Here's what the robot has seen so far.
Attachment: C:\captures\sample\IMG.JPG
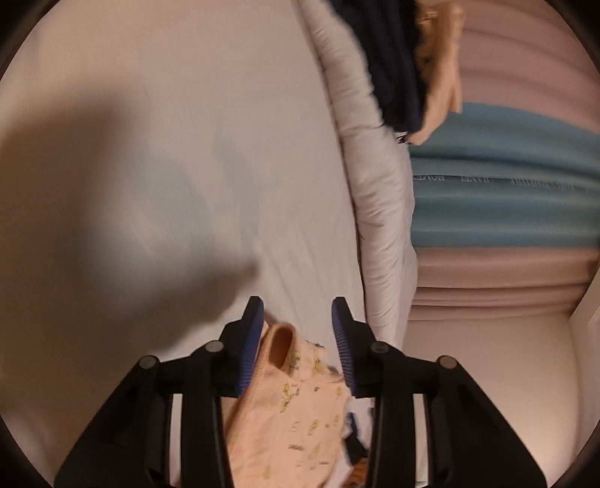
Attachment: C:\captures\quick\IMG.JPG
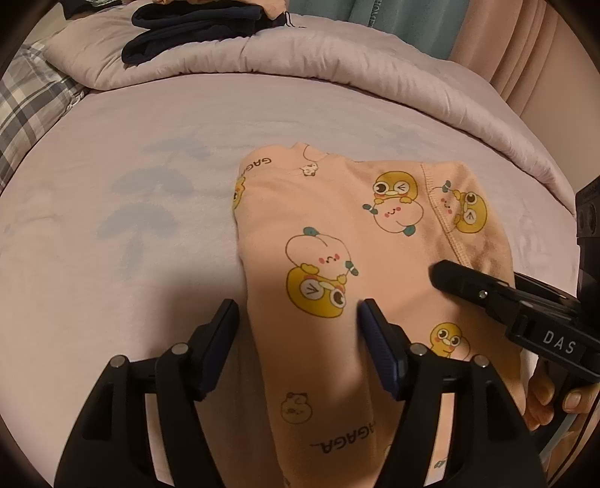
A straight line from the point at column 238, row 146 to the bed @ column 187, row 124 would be 6 centimeters long.
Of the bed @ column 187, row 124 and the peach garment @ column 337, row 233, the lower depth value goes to the peach garment.
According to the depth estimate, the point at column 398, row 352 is 6 centimeters from the camera.
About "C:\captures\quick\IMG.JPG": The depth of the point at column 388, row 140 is 18 centimeters.
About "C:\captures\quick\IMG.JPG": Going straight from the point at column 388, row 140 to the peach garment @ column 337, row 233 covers 14 centimeters.
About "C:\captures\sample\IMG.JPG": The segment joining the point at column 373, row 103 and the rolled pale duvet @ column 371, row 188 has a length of 13 centimeters.
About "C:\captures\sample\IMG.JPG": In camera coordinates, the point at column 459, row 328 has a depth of 131 centimeters.
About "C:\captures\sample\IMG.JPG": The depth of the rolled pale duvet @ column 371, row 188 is 33 centimeters.
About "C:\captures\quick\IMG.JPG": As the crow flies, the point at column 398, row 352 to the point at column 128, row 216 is 14 centimeters.
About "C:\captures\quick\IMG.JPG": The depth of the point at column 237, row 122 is 16 centimeters.
